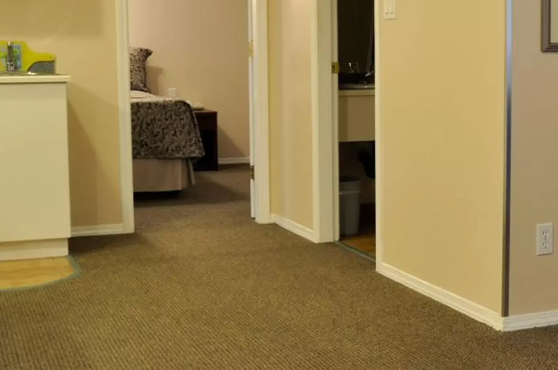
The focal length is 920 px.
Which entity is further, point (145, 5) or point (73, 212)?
point (145, 5)

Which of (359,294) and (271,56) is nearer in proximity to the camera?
(359,294)

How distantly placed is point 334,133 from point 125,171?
1.23 metres

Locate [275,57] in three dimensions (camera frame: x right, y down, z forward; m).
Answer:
(-0.02, -0.75, 5.38)

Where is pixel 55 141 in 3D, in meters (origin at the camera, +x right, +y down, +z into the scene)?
(-1.09, -0.21, 4.59)

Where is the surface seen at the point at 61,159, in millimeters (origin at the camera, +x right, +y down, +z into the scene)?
(-1062, -129, 4608)

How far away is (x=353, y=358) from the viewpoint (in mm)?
3043

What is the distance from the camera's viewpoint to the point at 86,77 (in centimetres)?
512

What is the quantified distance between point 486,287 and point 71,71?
2.74m

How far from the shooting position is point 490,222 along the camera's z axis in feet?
10.9

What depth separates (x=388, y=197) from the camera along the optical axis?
4.07 m

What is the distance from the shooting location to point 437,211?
3677 millimetres

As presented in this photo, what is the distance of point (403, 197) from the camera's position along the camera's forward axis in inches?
155

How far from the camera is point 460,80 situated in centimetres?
345

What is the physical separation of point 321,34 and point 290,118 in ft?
2.11

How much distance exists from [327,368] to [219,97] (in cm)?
567

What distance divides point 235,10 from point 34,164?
4167mm

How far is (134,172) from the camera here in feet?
21.1

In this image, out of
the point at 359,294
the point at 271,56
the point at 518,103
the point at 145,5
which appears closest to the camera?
the point at 518,103

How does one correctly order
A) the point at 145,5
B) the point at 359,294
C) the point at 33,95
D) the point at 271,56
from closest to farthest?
the point at 359,294 → the point at 33,95 → the point at 271,56 → the point at 145,5

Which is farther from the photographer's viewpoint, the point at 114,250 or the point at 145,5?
the point at 145,5

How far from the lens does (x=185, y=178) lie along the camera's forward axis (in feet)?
21.5

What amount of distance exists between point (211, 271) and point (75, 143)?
131cm
